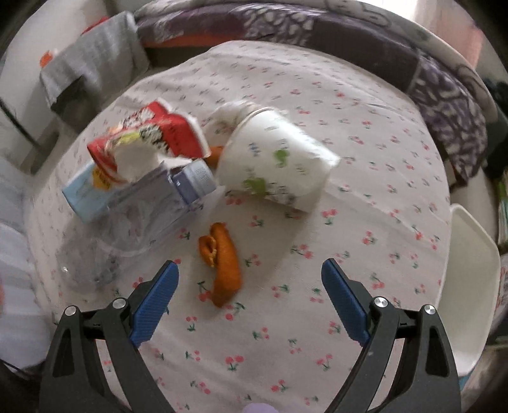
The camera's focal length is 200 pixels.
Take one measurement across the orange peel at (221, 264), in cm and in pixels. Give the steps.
Actual size ≈ 6.1 cm
Edge pixels: (211, 225), (230, 300)
Size in pixels = √((230 − 211)² + (300 − 225)²) = 77 px
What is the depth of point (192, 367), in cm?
12.1
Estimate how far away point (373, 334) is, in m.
0.051
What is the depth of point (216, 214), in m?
0.176
